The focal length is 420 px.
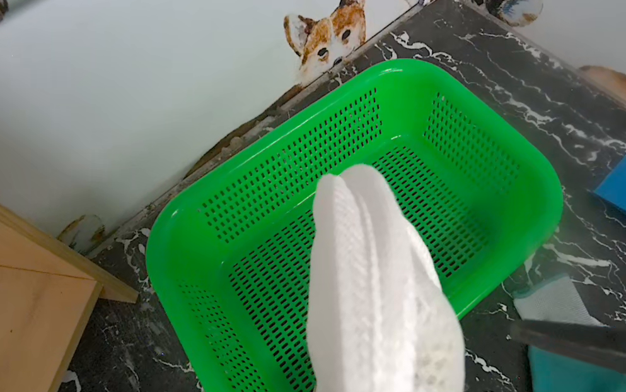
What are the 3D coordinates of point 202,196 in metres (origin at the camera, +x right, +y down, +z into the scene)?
(-0.111, 0.001, 0.458)

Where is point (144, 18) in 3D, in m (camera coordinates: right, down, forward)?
(-0.166, -0.167, 0.458)

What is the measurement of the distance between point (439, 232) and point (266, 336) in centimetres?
22.6

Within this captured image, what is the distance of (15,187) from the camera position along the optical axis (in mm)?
471

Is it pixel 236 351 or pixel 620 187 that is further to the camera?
pixel 620 187

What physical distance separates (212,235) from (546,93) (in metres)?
0.48

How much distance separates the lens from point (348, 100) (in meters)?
0.49

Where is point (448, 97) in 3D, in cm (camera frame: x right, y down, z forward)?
(15.9, -10.6, 47.9)

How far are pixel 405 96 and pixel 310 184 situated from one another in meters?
0.15

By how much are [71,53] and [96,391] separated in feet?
1.06

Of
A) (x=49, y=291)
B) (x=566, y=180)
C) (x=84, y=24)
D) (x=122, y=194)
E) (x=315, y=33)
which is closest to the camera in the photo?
(x=84, y=24)

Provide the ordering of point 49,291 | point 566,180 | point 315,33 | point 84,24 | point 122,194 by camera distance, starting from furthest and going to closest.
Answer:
point 315,33, point 122,194, point 566,180, point 49,291, point 84,24

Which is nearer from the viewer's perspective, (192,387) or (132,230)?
(192,387)

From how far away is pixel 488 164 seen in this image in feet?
1.51

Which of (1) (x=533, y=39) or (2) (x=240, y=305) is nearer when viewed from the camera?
(2) (x=240, y=305)

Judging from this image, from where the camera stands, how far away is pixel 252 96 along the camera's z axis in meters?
0.61

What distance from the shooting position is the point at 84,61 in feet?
1.46

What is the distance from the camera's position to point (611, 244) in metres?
0.45

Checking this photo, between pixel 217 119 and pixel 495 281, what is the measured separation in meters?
0.41

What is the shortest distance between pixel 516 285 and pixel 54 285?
19.17 inches

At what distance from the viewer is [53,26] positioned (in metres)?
0.41

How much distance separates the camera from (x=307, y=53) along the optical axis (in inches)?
24.67

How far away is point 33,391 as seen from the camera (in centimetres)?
40.8
